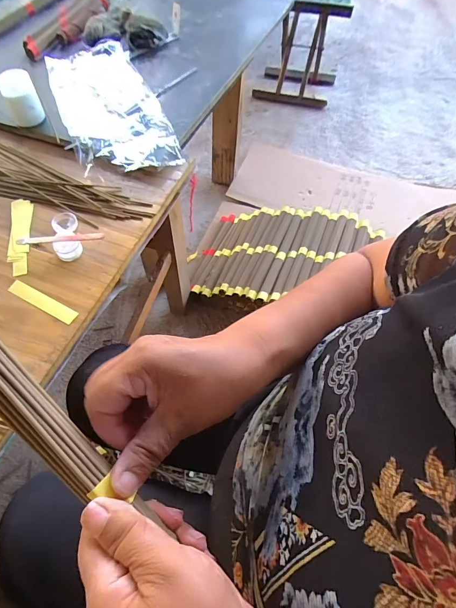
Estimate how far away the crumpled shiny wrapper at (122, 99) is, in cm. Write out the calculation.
Edge pixels: (92, 48), (134, 171)
Actual size ≈ 24.5 cm
Size in pixels = √((134 - 92)² + (171 - 48)²) = 130 px
Focal length ≈ 340 px
Distance = focal length × actual size / size in pixels = 340 × 24.5 / 130 = 64.1 cm
